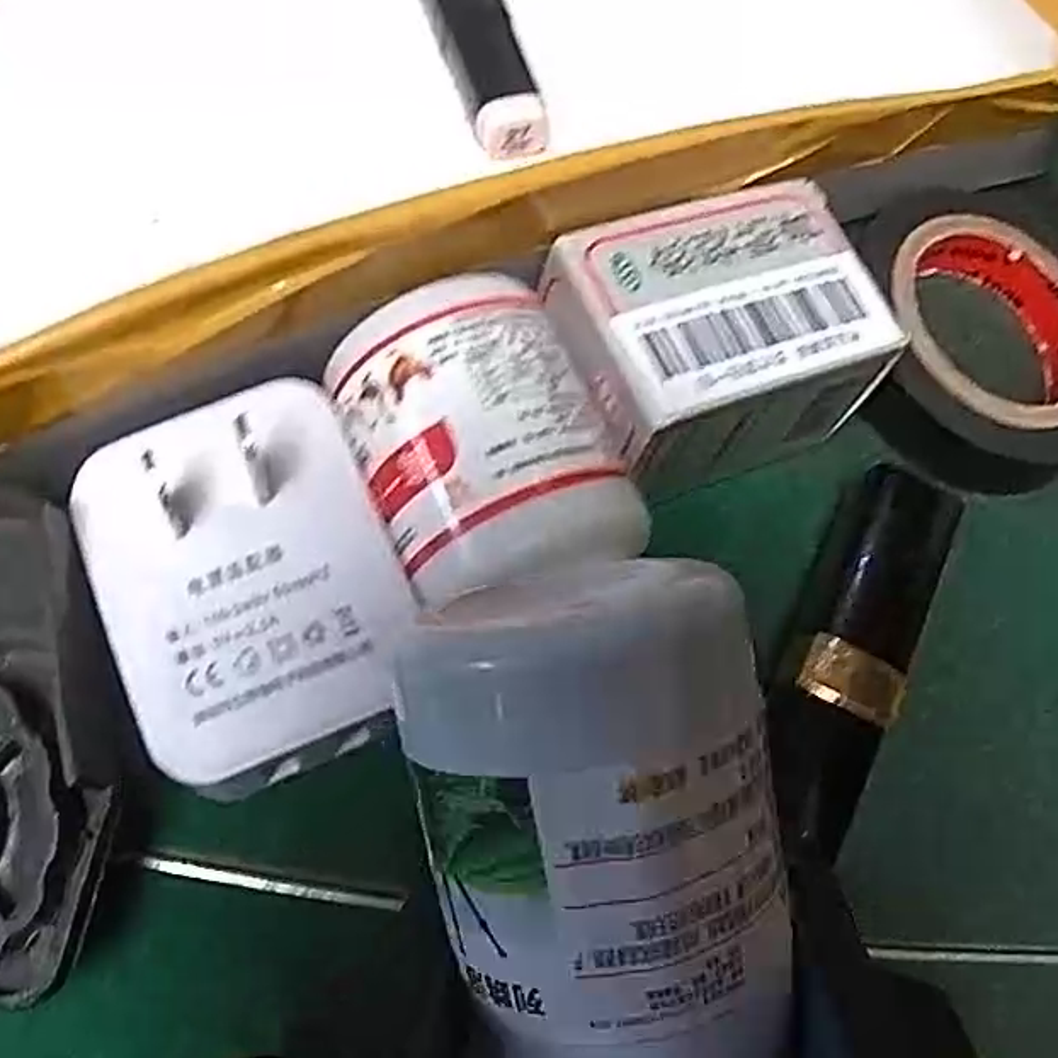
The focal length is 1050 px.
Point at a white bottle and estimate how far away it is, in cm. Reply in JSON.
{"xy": [584, 750], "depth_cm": 8.2}
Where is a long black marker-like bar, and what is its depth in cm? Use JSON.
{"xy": [470, 21], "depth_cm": 17.7}
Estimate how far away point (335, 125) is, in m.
0.178
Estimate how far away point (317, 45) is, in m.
0.183
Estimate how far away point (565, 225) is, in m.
0.145
